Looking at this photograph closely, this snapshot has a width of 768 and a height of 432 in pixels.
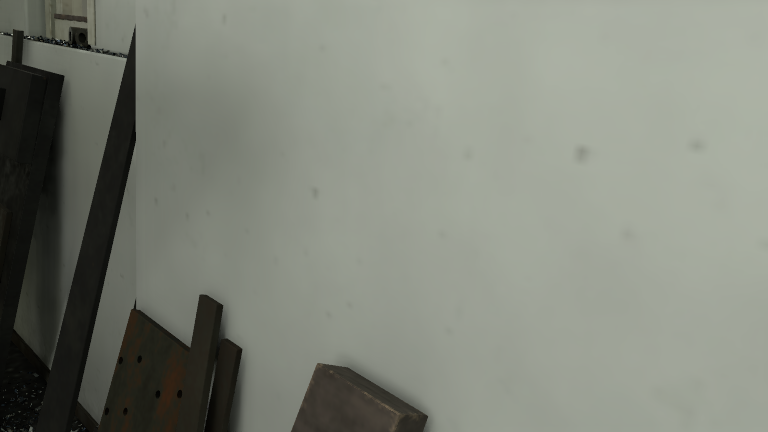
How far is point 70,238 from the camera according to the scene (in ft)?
4.401

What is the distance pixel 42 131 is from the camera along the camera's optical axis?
1245 millimetres

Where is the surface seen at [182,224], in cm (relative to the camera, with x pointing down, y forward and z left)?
(1.2, 80.9, 27.9)

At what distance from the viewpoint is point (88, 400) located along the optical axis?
139.4cm

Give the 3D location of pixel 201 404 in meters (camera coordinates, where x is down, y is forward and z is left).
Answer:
(0.239, 0.743, 0.232)

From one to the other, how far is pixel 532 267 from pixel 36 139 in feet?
3.870

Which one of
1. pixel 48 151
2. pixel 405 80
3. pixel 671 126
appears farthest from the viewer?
pixel 48 151

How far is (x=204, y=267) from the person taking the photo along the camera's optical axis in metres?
0.784

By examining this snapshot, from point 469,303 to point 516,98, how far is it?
0.175m

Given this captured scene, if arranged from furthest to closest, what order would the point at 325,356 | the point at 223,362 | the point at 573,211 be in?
the point at 223,362 > the point at 325,356 > the point at 573,211

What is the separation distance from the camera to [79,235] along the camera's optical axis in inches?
51.29

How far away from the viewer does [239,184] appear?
70.5 cm

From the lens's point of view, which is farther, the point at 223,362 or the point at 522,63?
the point at 223,362

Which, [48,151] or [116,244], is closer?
[116,244]

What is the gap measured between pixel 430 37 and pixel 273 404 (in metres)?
0.474

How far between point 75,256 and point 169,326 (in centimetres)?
60.5

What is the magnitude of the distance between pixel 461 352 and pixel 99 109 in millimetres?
956

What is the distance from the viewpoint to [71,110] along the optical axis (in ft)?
4.086

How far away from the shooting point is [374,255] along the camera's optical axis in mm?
567

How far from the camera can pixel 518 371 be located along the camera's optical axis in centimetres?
47.4

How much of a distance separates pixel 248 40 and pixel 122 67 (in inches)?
20.65

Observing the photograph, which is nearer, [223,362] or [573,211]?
[573,211]

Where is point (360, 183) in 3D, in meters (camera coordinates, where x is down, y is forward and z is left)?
(-0.032, 0.567, 0.023)
